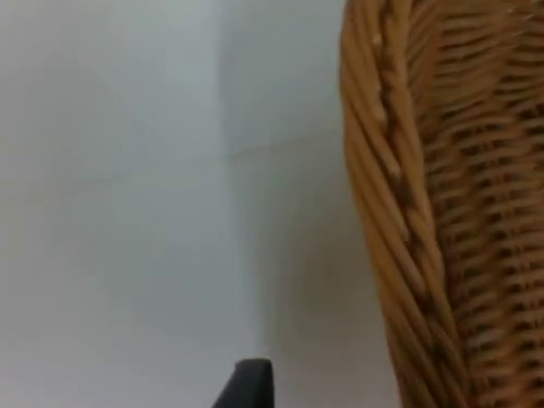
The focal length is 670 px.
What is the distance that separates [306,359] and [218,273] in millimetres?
36

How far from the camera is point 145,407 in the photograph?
0.602 feet

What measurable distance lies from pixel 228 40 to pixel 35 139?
0.067 m

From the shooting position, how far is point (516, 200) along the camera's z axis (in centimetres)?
21.3

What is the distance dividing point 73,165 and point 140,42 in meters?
0.045

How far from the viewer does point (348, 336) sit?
0.649ft

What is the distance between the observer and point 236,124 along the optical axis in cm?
21.0

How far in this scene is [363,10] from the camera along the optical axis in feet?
0.507

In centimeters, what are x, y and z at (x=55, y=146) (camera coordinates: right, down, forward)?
(-6.3, -1.7, 19.9)

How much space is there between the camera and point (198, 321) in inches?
7.56

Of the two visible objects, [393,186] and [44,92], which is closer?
[393,186]

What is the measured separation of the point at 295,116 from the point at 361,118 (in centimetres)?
6.4

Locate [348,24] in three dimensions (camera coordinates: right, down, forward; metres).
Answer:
(0.018, -0.042, 0.159)

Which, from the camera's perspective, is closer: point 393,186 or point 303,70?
point 393,186

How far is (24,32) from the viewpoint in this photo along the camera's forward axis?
8.16 inches

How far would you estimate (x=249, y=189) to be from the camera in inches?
8.08

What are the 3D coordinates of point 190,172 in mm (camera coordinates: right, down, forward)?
(-25, -9, 204)

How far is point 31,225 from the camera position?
0.192 meters

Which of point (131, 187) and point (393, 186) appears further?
point (131, 187)

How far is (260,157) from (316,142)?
19 millimetres

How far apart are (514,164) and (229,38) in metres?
0.101
